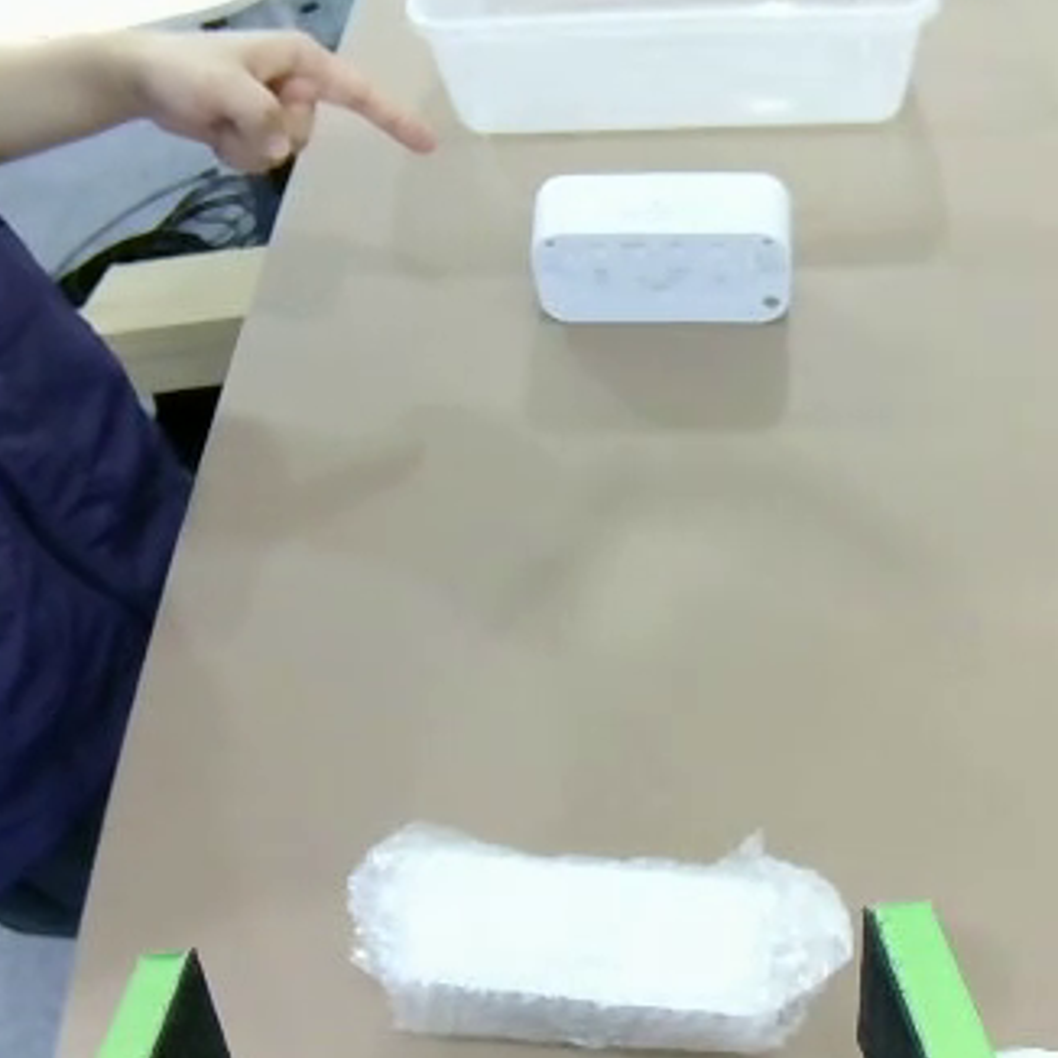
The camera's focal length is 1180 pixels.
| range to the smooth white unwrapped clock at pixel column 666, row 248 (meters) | 0.579 |
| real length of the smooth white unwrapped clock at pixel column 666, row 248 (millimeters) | 134 |
